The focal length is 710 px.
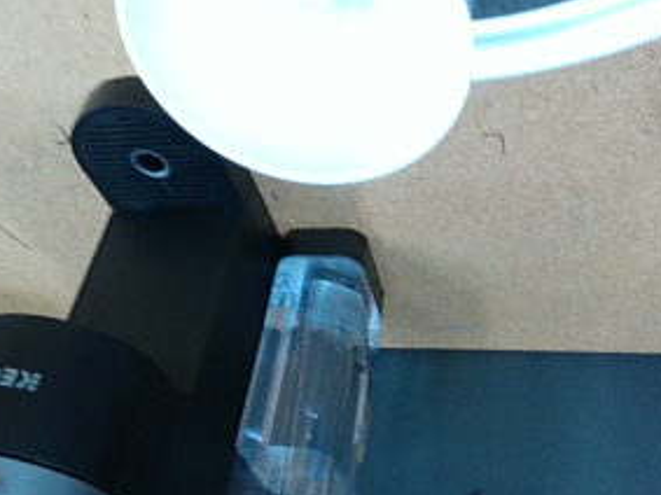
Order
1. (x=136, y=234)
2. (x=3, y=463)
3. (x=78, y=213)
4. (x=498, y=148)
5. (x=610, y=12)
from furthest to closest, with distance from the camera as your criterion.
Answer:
(x=78, y=213) → (x=136, y=234) → (x=498, y=148) → (x=3, y=463) → (x=610, y=12)

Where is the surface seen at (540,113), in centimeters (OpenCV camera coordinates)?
(14.1, -9.0, 48.0)

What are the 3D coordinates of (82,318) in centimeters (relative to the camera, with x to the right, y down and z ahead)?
(-18.2, 5.2, 53.3)

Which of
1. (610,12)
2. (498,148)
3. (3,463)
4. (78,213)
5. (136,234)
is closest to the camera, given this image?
(610,12)

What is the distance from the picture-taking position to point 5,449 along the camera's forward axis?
35.8 cm

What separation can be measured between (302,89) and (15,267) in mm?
667

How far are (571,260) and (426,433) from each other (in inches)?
9.21

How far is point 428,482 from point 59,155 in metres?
0.445

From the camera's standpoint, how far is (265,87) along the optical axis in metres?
0.181

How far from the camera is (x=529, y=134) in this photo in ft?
1.628

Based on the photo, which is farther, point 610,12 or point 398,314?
point 398,314

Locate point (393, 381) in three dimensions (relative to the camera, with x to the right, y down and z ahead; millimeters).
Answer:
(67, 142, 753)

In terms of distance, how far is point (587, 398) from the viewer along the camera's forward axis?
2.271 feet

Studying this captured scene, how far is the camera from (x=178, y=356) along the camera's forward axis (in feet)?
1.617

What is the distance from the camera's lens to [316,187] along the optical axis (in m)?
0.579

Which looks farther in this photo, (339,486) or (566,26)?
(339,486)

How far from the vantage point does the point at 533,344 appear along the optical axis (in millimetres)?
720

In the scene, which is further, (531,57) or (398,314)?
(398,314)

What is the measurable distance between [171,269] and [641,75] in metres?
0.350

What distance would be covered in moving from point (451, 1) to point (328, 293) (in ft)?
1.565

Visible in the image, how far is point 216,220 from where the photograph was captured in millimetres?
563

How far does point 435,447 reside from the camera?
0.701 m

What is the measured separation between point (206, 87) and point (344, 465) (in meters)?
0.427
